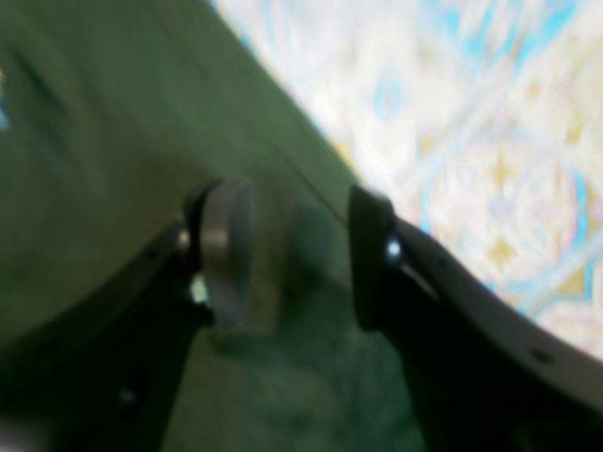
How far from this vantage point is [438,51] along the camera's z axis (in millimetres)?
197

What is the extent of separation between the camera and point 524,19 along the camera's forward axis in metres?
0.20

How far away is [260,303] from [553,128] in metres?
0.19

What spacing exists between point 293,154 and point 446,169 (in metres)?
0.09

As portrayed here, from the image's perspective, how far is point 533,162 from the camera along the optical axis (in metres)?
0.19

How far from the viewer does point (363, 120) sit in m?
0.20

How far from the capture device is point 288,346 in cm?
19.8

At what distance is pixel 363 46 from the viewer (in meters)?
0.20

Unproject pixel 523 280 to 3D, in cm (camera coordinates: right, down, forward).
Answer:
(12.0, 3.0, 18.9)

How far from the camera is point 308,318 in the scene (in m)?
0.20

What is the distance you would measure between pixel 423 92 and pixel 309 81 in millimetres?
65

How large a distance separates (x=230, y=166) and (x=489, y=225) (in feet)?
0.47

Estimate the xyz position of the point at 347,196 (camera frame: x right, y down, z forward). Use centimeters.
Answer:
(2.5, -1.6, 19.5)

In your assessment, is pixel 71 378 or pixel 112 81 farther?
pixel 112 81

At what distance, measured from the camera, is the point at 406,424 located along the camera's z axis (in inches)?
7.52

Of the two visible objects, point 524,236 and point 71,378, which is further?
point 524,236

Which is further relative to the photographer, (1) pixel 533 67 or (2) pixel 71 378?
(1) pixel 533 67

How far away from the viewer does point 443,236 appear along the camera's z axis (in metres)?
0.19

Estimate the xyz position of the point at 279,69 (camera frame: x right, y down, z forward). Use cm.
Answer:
(-1.3, -9.1, 20.0)

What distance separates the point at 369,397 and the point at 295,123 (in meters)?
0.16

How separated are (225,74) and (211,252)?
0.15 metres
